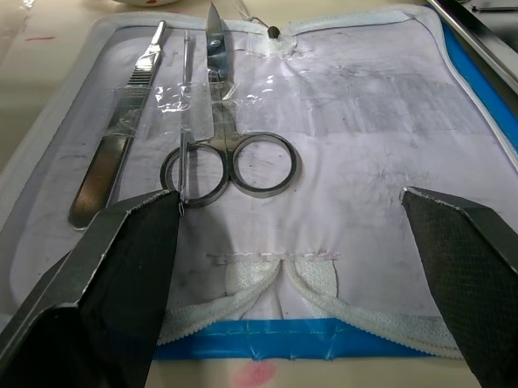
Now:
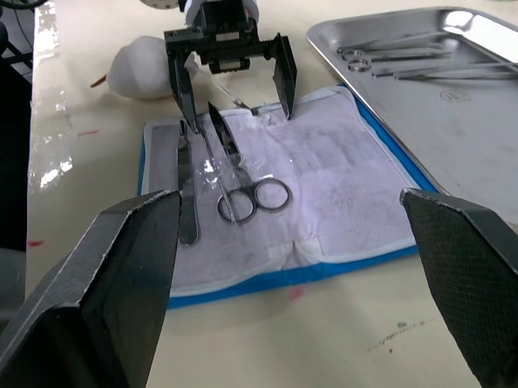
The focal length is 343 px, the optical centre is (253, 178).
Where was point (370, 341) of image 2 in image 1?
out of view
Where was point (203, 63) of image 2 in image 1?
out of view
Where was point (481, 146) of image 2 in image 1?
out of view
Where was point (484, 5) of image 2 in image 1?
out of view
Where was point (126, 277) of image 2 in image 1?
on the gripper
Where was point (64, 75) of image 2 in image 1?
out of view
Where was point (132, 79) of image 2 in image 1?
out of view
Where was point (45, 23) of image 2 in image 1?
out of view
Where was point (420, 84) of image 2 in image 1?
out of view
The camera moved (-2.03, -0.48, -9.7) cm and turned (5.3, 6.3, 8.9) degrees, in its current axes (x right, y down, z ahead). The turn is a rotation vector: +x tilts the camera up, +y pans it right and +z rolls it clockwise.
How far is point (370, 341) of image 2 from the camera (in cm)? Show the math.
Same point in image 1: out of view, so can't triangulate
Depth by eye ≈ 15.3 cm
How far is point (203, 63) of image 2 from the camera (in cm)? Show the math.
Same point in image 1: out of view, so can't triangulate
Depth by eye ≈ 30.6 cm
